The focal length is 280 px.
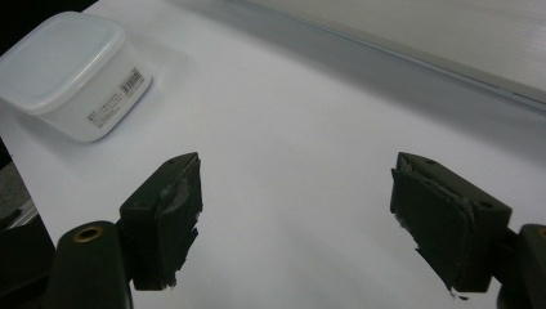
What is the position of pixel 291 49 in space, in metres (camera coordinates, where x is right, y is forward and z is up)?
(0.019, 0.282, 0.105)

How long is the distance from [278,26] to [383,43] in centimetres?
11.6

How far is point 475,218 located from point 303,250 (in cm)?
13.1

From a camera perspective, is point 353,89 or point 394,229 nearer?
point 394,229

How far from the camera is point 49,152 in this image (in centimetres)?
28.7

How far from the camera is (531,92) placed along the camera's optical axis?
0.189m

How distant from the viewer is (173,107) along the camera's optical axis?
0.279m

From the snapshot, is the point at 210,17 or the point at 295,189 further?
the point at 210,17

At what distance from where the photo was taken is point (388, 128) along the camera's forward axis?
214 mm

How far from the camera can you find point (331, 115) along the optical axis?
232 mm

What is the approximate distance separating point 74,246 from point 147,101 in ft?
0.854

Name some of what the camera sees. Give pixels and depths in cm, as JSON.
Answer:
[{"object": "container", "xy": [68, 71], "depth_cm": 23.7}]

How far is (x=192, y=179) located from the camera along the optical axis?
0.091 m

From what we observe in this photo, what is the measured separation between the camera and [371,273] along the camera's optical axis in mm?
168

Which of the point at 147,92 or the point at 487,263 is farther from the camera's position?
the point at 147,92

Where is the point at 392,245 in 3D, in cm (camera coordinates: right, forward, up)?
(7.4, 17.3, -5.7)

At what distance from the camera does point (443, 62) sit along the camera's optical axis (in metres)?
0.218

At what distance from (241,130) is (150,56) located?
0.580 feet
